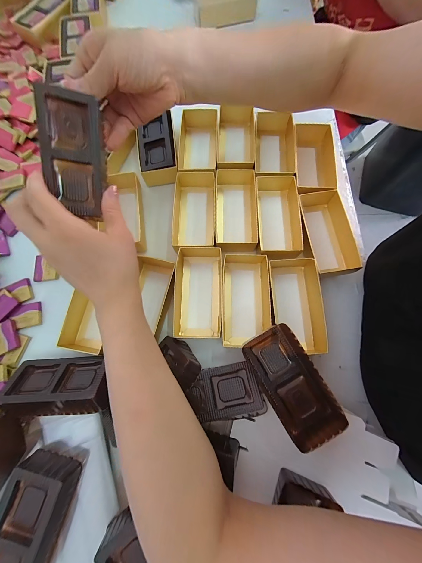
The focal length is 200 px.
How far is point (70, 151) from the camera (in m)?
0.190
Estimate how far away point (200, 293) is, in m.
0.262
